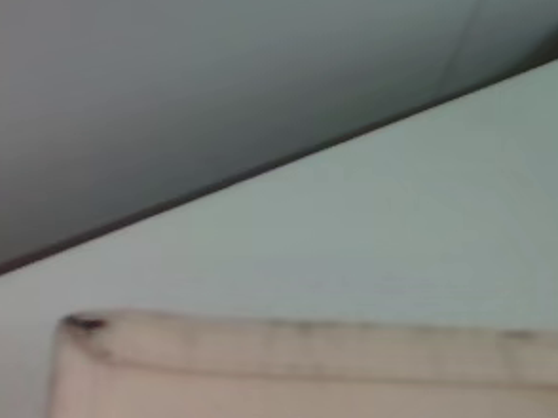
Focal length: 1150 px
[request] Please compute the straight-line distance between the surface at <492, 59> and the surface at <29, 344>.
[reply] About 24.8 cm, straight-line.
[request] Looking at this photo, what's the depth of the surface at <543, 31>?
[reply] I'd say 50.4 cm.
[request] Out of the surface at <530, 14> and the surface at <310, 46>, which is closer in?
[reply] The surface at <310, 46> is closest.
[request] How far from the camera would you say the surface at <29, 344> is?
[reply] Its depth is about 34.2 cm.
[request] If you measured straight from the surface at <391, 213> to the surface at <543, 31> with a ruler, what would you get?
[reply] Looks like 15.4 cm.
